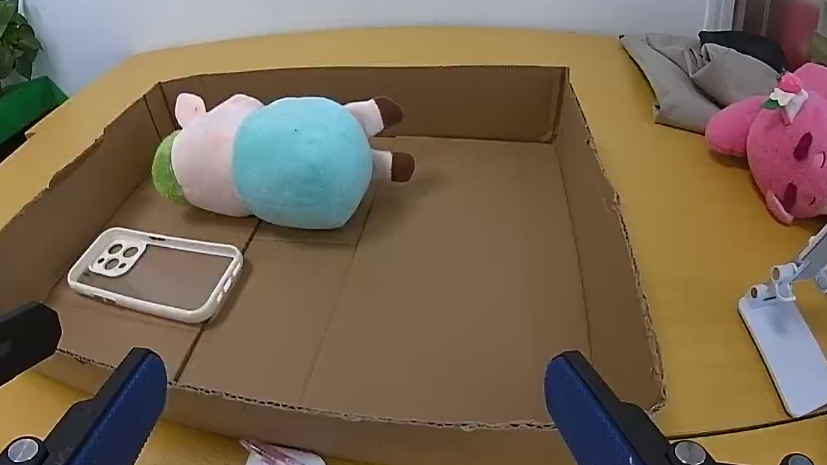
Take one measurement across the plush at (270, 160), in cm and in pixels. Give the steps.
Actual size ≈ 21.9 cm
Edge pixels: (154, 158), (414, 164)
Apparent size = sqrt((414 - 154)^2 + (164 - 158)^2) = 260 px
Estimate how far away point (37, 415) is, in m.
0.25
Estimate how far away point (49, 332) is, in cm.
11.9
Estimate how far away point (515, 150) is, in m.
0.43
